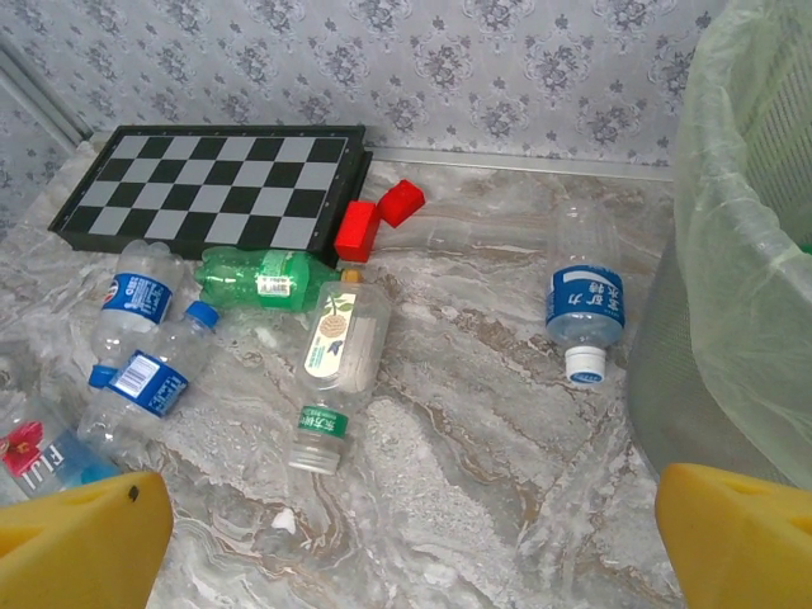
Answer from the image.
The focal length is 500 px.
- The blue-labelled bottle seen at (x=586, y=302) and the bin seen at (x=747, y=229), which one is more close to the robot fingers?
- the bin
